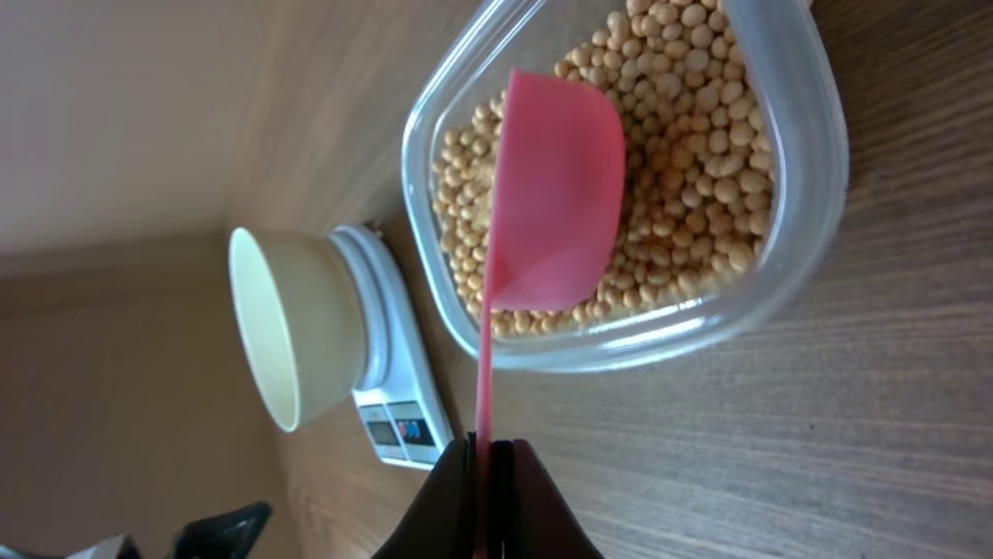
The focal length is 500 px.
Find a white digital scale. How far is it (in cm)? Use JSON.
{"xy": [397, 402], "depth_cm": 41.5}
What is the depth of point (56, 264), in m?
0.956
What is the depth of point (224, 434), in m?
1.044
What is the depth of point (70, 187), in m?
0.745
